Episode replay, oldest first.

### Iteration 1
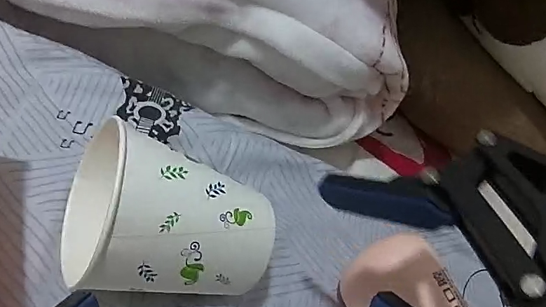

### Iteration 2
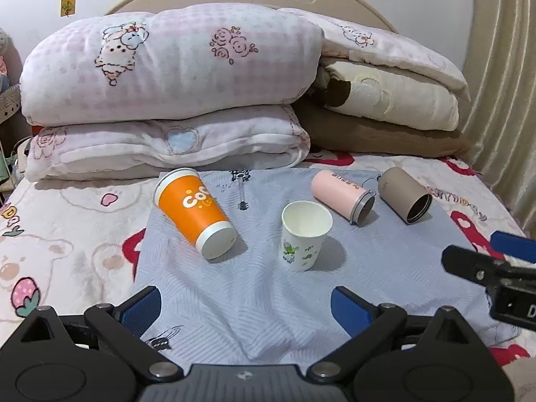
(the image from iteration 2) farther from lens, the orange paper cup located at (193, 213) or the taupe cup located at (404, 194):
the taupe cup
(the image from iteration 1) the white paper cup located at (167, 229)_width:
6.0 cm
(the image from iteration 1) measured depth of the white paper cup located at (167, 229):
19.7 cm
